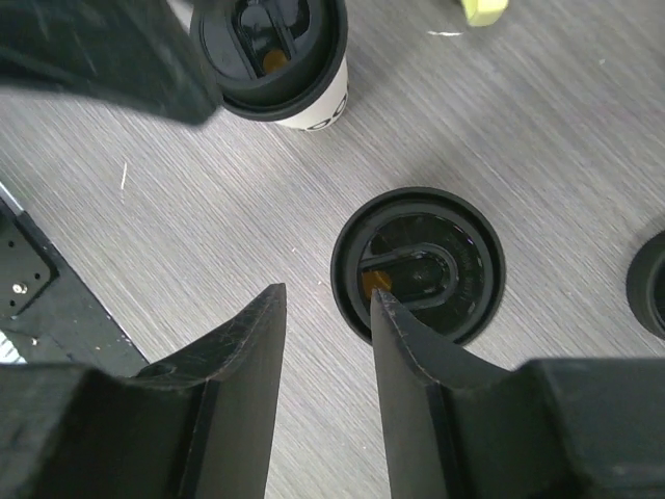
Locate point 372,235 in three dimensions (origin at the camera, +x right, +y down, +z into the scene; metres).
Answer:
(0.019, -0.007, 0.199)

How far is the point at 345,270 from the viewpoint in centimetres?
20.4

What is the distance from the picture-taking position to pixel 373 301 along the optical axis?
0.137 m

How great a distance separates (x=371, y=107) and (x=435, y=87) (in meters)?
0.051

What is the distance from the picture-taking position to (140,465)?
0.151 ft

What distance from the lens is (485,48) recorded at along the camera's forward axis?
0.299m

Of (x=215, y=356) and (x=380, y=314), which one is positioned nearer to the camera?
(x=215, y=356)

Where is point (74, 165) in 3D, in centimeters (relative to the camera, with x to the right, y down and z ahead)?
(-23.9, -7.6, 37.1)

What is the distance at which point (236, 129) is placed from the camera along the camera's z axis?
1.113 ft

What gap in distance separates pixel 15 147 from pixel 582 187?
1.620ft

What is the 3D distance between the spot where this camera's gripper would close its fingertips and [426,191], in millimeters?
87

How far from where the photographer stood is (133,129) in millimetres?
357

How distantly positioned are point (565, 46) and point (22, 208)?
486mm

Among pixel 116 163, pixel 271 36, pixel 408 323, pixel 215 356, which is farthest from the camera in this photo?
pixel 116 163

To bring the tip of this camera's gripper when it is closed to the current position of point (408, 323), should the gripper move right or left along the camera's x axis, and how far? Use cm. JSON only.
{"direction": "right", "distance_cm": 2.2}

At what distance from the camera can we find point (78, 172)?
370 mm

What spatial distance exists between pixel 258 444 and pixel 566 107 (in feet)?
1.016

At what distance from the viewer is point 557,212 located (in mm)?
300

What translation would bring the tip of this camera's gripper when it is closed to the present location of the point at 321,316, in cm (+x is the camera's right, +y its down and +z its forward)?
(-0.8, 3.8, 19.0)

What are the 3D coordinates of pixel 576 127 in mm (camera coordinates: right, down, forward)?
(176, -88, 293)

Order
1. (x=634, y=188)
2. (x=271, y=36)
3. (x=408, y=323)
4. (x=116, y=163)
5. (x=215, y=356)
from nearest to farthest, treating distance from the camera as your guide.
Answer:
(x=215, y=356) → (x=408, y=323) → (x=271, y=36) → (x=634, y=188) → (x=116, y=163)

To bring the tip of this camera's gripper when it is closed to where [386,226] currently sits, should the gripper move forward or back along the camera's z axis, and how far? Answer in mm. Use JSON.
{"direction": "forward", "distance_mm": 49}

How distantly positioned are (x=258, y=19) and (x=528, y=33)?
0.669 feet

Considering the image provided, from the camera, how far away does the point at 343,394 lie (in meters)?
0.341

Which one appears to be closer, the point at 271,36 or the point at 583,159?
the point at 271,36

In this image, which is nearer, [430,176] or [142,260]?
[430,176]

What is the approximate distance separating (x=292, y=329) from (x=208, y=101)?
261mm
